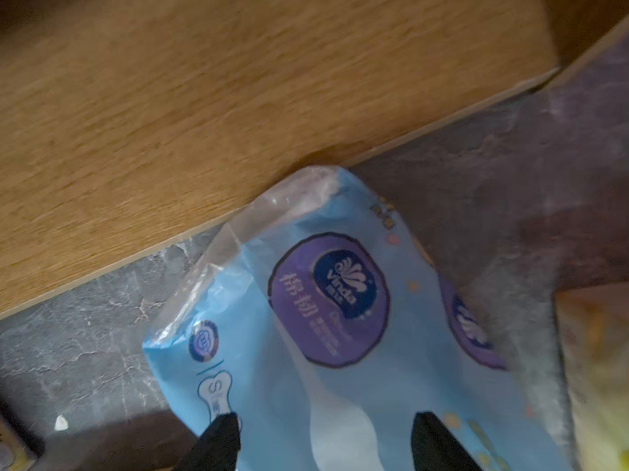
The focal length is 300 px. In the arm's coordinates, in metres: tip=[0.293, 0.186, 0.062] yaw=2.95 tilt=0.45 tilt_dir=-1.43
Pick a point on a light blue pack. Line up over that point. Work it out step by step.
Light blue pack: pixel (339, 322)
Going straight down, the gripper lands at: (335, 386)
Gap right in the image ≈ 0.004 m
Gap up in the image ≈ 0.031 m
Image right, in the arm's axes = (cos(yaw), sin(yaw)) = (cos(2.95), sin(2.95)) = (-0.982, 0.190)
Image up, in the arm's axes = (-sin(yaw), cos(yaw)) = (-0.190, -0.982)
Move = gap right × image right + gap up × image up = 0.004 × (-0.982, 0.190) + 0.031 × (-0.190, -0.982) = (-0.010, -0.030) m
Goal = tip + move = (0.293, 0.186) + (-0.010, -0.030) = (0.283, 0.156) m
Length of the move = √((-0.010)² + (-0.030)²) = 0.032 m
Lined up to begin with (within 0.02 m)? 0.032 ≥ 0.02, so no
